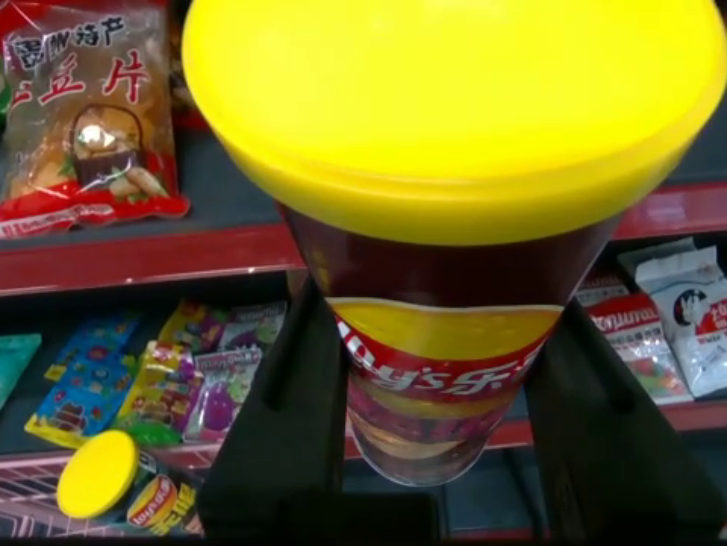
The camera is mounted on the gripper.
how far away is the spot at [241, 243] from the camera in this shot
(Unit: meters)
0.41 meters
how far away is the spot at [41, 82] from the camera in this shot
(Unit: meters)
0.45 meters
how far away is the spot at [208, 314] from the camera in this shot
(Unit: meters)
0.89 meters
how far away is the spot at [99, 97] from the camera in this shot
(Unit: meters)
0.43 meters
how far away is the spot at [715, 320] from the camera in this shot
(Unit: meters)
0.71 meters
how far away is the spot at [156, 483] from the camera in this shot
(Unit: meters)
0.43 meters
